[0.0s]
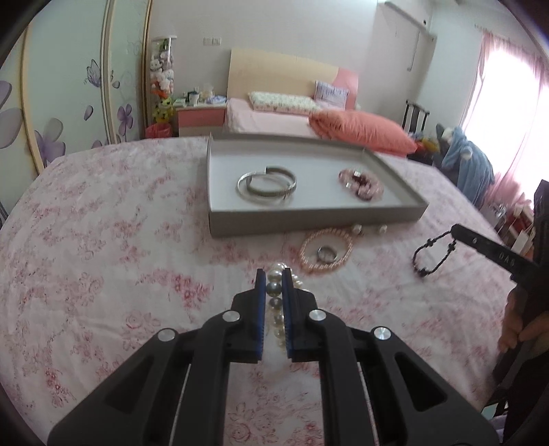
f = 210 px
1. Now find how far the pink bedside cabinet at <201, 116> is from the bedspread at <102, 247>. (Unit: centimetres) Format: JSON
{"result_cm": 186.1}
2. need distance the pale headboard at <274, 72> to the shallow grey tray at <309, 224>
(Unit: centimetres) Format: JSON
{"result_cm": 217.0}
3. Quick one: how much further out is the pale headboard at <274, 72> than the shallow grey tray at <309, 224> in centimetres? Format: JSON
{"result_cm": 151.8}
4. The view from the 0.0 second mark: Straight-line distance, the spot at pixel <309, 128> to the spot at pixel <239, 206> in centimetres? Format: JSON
{"result_cm": 147.0}
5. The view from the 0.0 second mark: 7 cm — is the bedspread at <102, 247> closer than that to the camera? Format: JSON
{"result": false}
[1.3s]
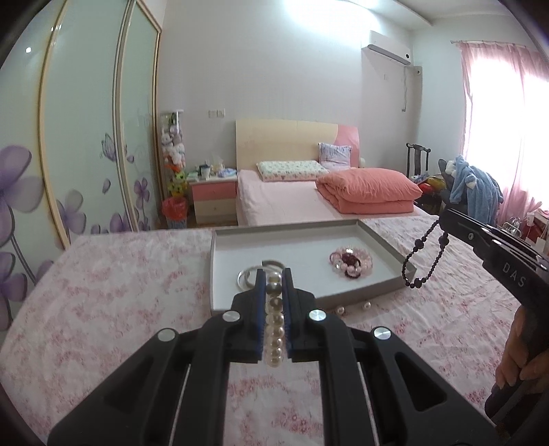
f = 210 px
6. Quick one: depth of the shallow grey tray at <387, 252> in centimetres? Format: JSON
{"result_cm": 36.6}
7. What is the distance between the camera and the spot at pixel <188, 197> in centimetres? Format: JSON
{"result_cm": 206.2}
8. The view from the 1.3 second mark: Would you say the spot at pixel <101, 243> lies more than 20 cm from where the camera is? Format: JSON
{"result": true}
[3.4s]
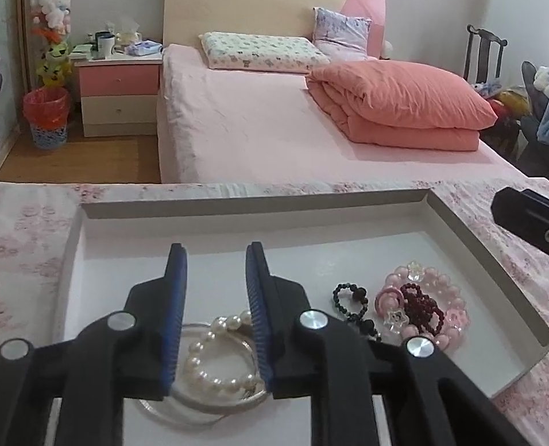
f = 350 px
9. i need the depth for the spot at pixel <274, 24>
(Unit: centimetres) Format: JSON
{"result_cm": 190.1}
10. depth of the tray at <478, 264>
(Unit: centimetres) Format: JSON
{"result_cm": 28.3}
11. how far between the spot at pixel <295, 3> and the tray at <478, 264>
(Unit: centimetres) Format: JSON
{"result_cm": 209.0}
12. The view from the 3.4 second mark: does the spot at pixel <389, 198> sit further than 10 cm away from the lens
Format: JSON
{"result": true}
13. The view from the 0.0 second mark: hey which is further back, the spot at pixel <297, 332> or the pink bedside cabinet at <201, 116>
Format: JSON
{"result": "pink bedside cabinet at <201, 116>"}
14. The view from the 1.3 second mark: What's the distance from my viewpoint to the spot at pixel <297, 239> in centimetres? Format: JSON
{"result_cm": 43.6}
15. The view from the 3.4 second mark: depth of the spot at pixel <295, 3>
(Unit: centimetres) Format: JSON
{"result_cm": 186.5}
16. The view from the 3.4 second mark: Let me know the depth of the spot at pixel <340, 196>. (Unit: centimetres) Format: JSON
{"result_cm": 30.7}
